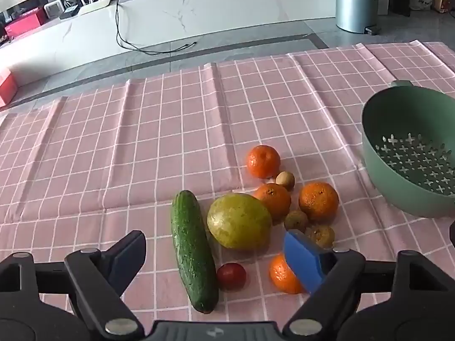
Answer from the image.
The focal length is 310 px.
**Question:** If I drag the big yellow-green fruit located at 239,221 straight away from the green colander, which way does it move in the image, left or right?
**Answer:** left

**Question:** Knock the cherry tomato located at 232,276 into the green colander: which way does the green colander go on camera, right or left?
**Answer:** right

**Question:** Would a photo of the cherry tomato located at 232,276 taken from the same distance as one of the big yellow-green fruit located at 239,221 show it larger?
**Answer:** no

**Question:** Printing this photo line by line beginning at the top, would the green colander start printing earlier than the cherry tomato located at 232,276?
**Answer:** yes

